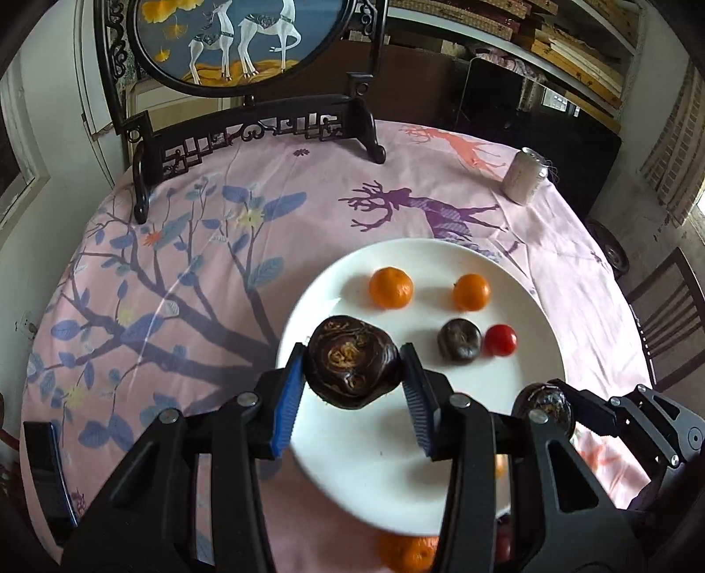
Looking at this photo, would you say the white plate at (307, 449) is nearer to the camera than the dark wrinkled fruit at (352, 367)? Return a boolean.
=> False
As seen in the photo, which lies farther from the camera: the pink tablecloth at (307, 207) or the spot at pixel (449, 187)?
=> The spot at pixel (449, 187).
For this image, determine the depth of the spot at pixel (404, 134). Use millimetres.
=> 481 millimetres.
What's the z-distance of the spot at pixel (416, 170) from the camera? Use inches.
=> 16 inches.
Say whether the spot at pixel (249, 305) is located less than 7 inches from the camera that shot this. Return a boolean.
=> False
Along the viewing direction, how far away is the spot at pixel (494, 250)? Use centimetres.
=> 30 centimetres.
